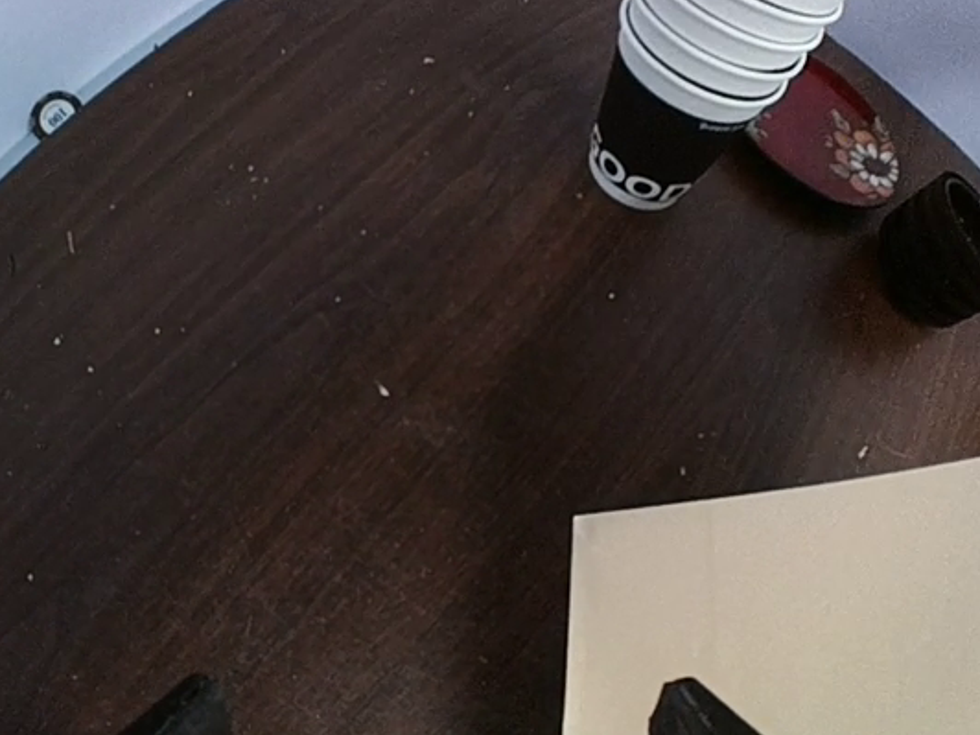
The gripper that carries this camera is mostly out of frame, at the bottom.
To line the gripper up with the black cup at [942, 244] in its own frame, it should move 299 mm right and 55 mm up.
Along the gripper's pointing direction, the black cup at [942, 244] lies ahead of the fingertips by 232 mm.
